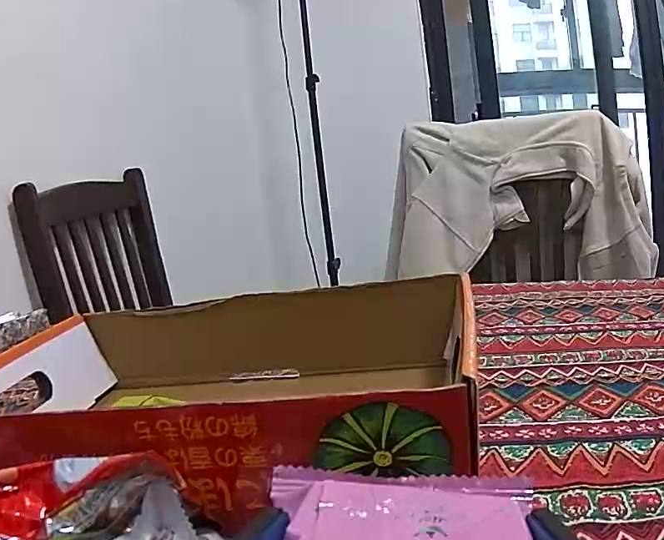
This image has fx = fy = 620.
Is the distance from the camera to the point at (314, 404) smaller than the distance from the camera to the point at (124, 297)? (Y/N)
Y
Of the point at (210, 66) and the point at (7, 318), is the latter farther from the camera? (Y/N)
N
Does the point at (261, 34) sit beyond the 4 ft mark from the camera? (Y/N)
Y
